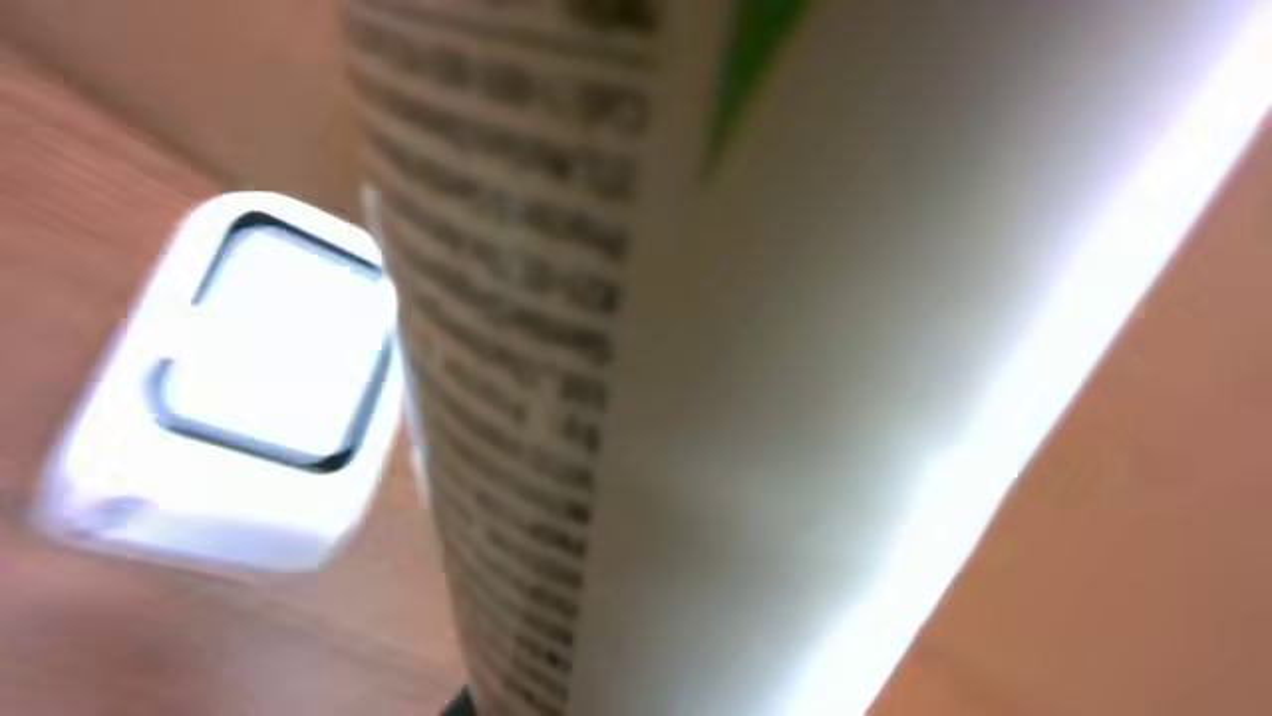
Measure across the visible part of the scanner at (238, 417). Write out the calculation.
Physical span ≈ 14.6 cm
Opposite edges: (173, 559), (333, 215)
Span in the image = √((333 - 173)² + (559 - 215)²) = 379 px
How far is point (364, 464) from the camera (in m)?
0.24
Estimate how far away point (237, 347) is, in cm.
22.1
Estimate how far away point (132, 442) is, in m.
0.20
